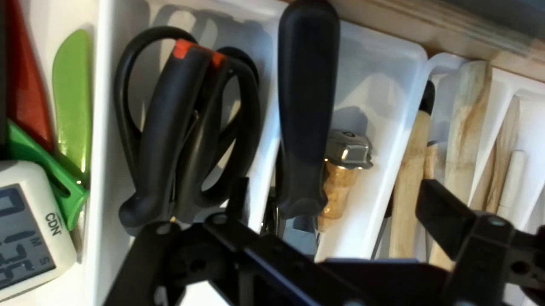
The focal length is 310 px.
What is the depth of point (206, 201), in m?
0.198
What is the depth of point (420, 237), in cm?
24.5
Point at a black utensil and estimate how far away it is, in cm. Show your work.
Pixel: (309, 106)
Edges: (279, 108), (332, 110)
Size in pixels = sqrt((332 - 279)^2 + (110 - 108)^2) = 53 px
True size: about 2.9 cm
Depth = focal length * true size / size in pixels = 310 * 2.9 / 53 = 17.0 cm
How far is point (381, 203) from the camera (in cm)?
23.1
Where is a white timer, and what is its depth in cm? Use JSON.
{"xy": [25, 229], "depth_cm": 17.2}
